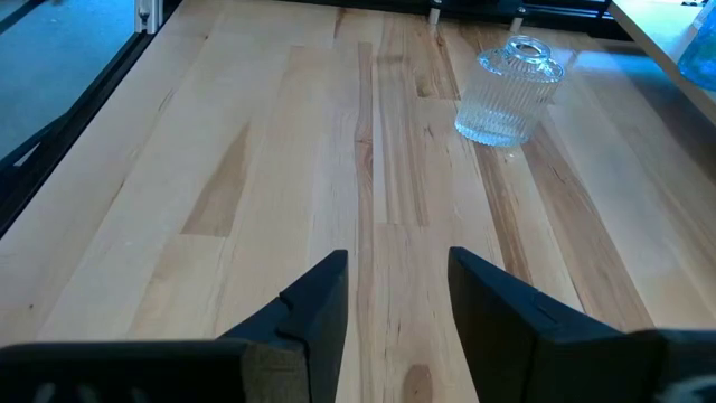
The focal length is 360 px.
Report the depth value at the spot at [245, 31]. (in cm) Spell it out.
Forty centimetres.
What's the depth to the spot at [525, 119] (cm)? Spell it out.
Thirty centimetres.
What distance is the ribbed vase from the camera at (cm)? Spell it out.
Twenty-eight centimetres.
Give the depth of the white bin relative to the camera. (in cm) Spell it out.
White bin not found.
